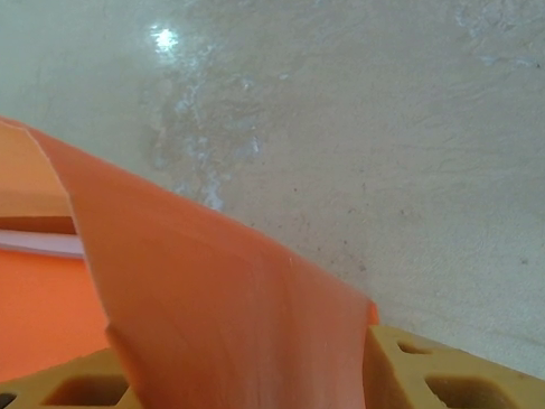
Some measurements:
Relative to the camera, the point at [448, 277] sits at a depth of 22 cm.
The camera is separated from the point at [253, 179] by 27 cm.
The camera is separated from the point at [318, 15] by 27 cm.
